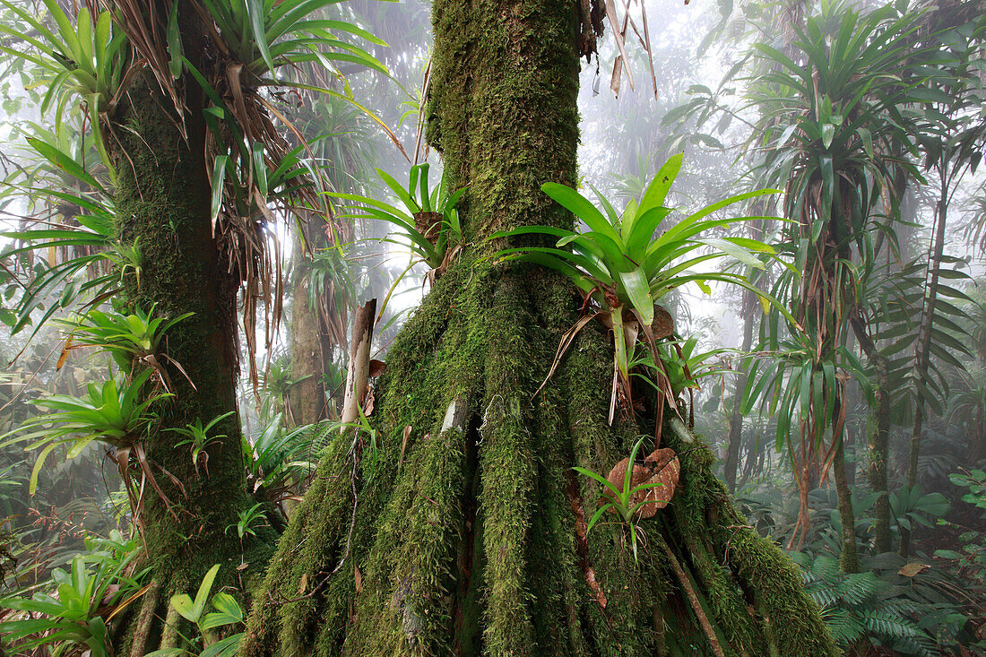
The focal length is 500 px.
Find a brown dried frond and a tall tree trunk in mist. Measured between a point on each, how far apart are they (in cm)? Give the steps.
Brown dried frond: at (650, 474), depth ≈ 126.1 cm
Tall tree trunk in mist: at (191, 343), depth ≈ 194.7 cm
Difference across the image ≈ 159.7 cm
Depth difference = 194.7 − 126.1 = 68.6 cm
Total distance = √(difference across the image² + depth difference²) = √(159.7² + 68.6²) = 173.8 cm
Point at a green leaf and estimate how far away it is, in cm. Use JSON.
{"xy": [218, 184], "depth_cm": 193.3}
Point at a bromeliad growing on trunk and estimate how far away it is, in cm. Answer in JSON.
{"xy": [638, 264], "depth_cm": 130.5}
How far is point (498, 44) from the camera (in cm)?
149.3
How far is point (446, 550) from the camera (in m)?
1.201
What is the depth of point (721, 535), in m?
1.253
